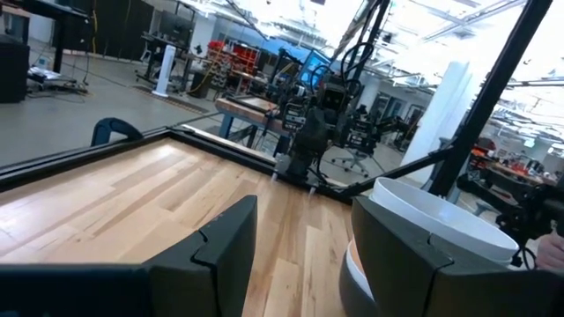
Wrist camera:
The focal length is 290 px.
**Between the spot at pixel [260, 40] and the spot at pixel [380, 238], which is at greater depth?
(1) the spot at pixel [260, 40]
(2) the spot at pixel [380, 238]**
(1)

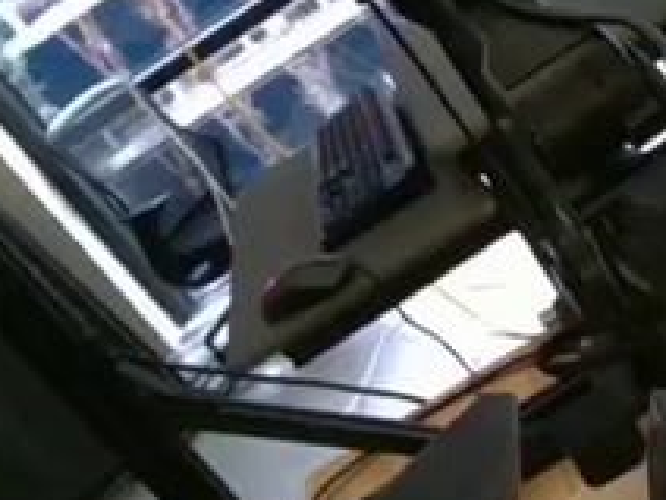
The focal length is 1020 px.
**Between the spot at pixel [158, 237] and the spot at pixel [293, 265], which is at greater depth?
(1) the spot at pixel [158, 237]
(2) the spot at pixel [293, 265]**
(1)

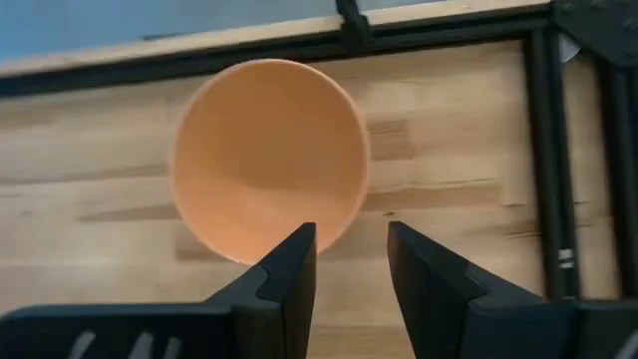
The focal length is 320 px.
**Between the spot at pixel [144, 158] and the spot at pixel [601, 203], which is at greater depth?
(1) the spot at pixel [144, 158]
(2) the spot at pixel [601, 203]**
(1)

